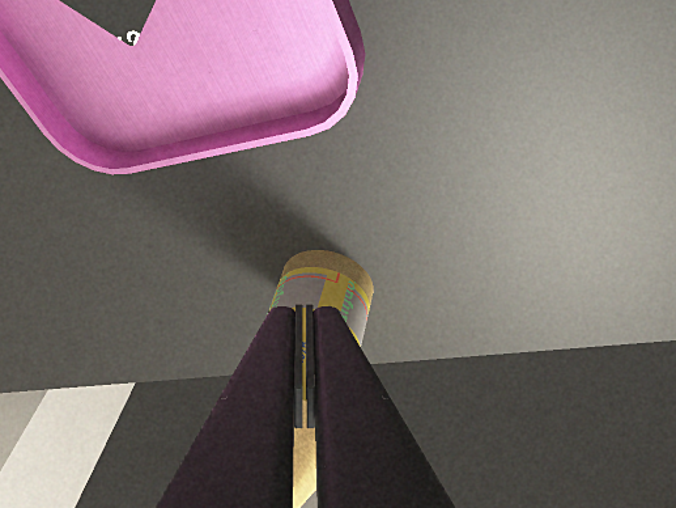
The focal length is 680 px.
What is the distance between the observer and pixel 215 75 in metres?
0.349

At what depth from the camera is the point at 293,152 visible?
37.9cm

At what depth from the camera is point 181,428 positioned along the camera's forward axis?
106.48 inches

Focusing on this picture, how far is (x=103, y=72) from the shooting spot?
1.188 ft

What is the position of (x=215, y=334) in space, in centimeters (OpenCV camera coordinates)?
(-9.5, 6.2, 52.5)

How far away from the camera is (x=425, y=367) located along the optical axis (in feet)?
6.757

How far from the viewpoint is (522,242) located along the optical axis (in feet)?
1.289

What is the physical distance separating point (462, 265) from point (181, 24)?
0.211 metres

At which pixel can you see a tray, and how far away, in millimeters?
(198,43), 337 millimeters

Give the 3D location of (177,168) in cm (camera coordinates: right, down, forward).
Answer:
(-9.7, -5.2, 40.6)

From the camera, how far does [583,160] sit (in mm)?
345

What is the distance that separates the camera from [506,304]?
17.01 inches
